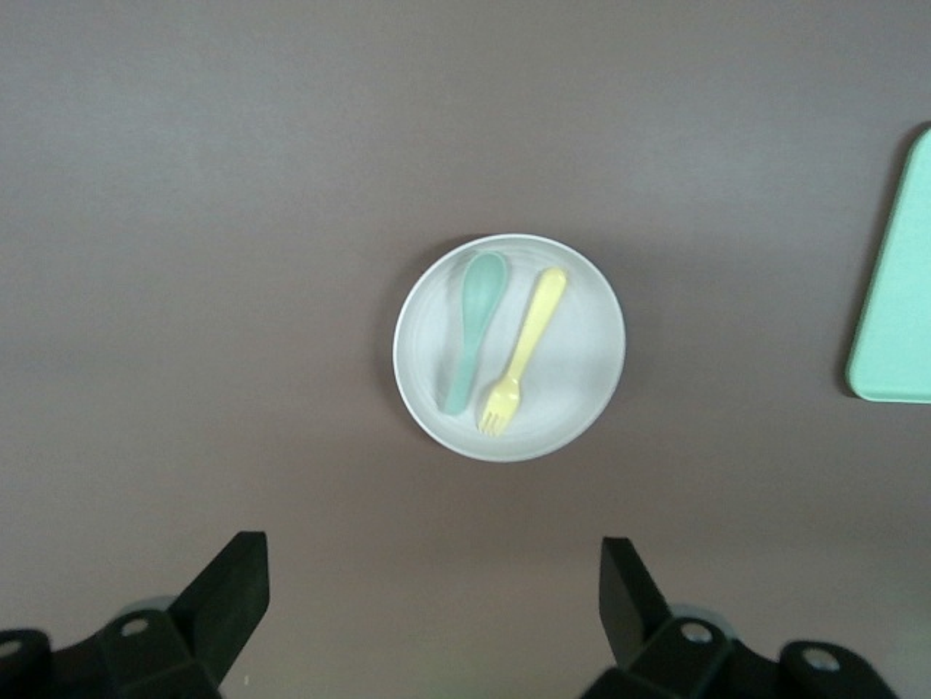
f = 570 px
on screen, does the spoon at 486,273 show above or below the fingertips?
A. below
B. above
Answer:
B. above
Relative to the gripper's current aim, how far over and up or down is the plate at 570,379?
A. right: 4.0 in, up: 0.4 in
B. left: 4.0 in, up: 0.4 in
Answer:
A. right: 4.0 in, up: 0.4 in
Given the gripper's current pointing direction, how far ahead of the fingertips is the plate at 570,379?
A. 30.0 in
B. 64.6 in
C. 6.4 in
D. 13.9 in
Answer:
D. 13.9 in
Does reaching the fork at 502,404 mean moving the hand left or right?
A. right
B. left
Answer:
A. right
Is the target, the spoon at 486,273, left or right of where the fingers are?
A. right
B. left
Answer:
A. right
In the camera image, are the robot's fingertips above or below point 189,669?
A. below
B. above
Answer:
B. above
